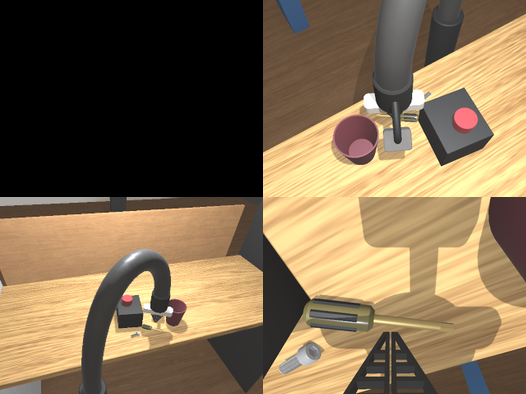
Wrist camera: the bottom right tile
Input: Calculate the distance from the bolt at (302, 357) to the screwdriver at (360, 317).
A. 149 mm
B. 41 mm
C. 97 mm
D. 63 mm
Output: D
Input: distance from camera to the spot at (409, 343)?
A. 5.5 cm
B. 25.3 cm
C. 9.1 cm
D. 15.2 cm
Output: D
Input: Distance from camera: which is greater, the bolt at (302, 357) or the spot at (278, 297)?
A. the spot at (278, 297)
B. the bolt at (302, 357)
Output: B
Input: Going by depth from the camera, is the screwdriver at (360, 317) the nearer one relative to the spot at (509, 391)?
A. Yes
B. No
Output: A
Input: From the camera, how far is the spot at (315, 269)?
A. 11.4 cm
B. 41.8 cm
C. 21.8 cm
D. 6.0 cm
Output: A
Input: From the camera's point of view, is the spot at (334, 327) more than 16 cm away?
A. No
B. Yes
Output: A
